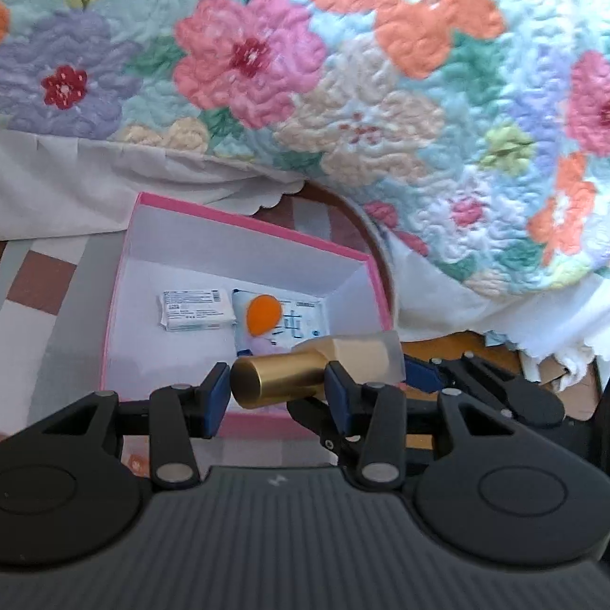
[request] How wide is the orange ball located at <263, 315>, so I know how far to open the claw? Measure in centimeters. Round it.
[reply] 4 cm or so.
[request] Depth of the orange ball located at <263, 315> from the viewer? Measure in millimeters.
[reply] Around 373 mm.
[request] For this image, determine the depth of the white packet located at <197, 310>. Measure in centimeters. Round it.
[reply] That's 36 cm.
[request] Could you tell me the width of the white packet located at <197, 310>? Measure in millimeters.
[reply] Around 43 mm across.
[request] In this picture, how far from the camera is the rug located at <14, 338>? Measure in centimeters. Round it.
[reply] 27 cm from the camera.
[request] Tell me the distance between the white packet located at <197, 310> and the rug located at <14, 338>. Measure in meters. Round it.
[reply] Looks like 0.20 m.
